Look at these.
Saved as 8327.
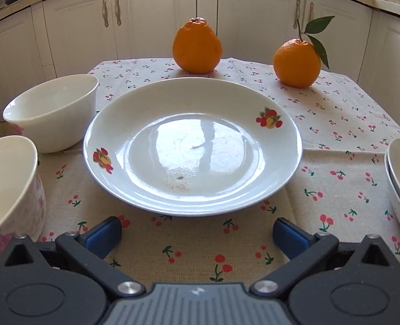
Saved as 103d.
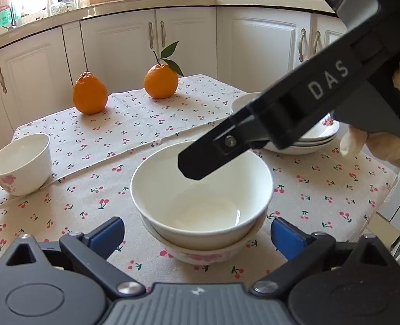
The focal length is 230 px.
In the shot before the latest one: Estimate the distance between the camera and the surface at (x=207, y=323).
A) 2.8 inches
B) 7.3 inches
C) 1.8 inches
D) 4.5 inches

C

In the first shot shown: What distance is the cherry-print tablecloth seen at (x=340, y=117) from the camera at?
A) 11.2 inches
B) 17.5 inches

A

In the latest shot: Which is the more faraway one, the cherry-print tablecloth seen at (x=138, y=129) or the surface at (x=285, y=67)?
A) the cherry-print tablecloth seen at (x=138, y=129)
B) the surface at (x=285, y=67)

B

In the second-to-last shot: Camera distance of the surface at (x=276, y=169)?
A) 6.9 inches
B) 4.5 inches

A

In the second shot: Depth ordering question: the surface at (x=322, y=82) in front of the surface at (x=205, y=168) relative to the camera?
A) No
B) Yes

B

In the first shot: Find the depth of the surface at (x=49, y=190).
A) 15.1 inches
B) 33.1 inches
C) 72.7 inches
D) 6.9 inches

D

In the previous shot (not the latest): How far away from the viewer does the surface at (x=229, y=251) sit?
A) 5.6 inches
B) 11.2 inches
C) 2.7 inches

A

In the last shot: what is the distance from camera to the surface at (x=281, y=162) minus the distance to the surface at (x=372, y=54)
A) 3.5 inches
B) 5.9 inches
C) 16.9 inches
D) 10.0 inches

D

